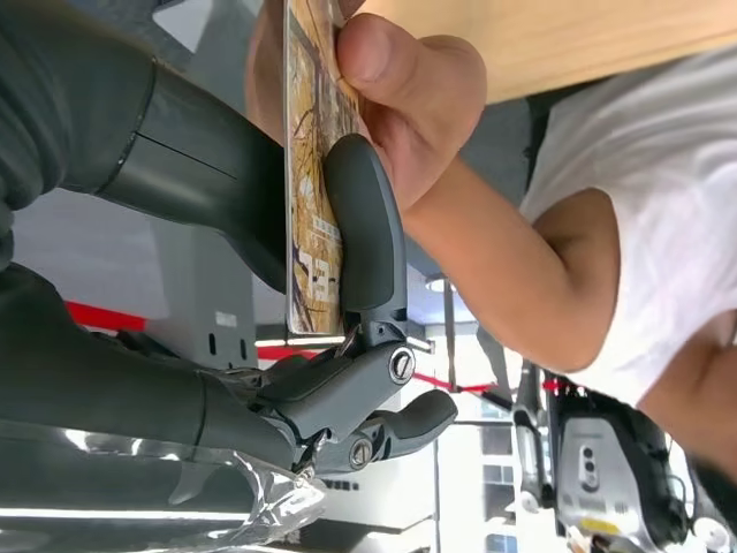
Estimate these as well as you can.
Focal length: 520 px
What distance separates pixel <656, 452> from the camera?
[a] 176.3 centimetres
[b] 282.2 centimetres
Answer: [a]
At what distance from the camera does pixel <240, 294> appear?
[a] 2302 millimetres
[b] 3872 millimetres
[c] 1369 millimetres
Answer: [c]
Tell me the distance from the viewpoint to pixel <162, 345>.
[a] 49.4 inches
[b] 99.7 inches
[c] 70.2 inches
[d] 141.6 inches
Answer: [a]
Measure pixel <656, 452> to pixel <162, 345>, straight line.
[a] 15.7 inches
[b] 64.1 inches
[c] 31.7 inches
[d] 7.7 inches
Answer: [b]
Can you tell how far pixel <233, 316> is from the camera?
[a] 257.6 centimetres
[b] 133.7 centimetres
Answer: [b]
